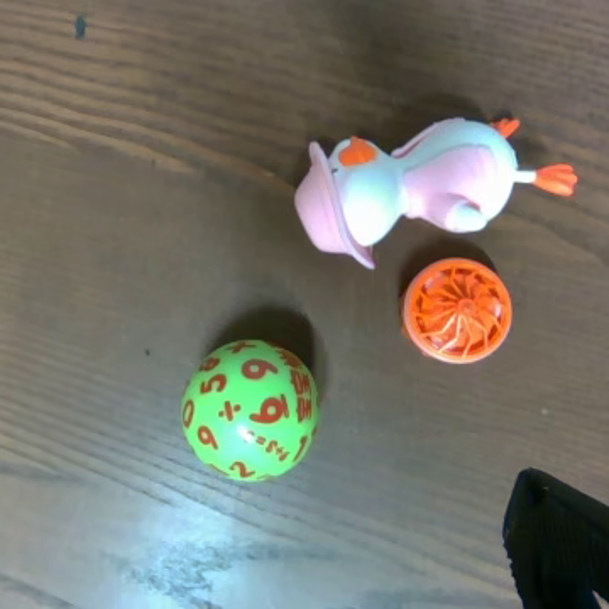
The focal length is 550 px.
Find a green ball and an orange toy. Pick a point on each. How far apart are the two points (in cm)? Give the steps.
Green ball: pixel (251, 405), depth ≈ 23.5 cm
Orange toy: pixel (457, 301), depth ≈ 26.9 cm
Difference in the image plane ≈ 11.1 cm
Depth difference = 26.9 − 23.5 = 3.4 cm
Distance = √(difference in the image plane² + depth difference²) = √(11.1² + 3.4²) = 11.6 cm
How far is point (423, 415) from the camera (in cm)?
29.3
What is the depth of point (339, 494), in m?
0.294
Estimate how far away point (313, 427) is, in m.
0.253
